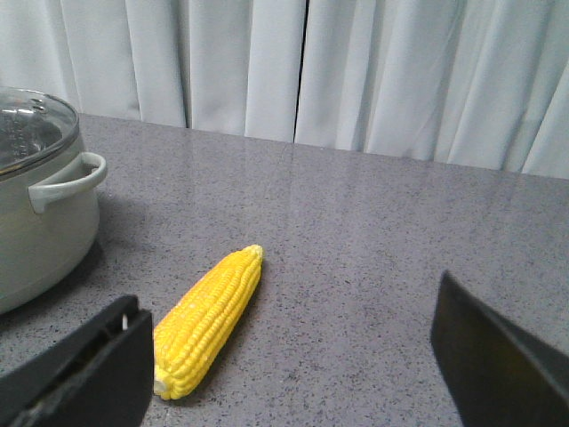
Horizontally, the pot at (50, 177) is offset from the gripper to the left.
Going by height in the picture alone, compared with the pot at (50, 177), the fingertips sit lower.
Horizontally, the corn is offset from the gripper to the left.
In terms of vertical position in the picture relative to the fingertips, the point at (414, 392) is further down.
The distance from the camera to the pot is 36 cm.
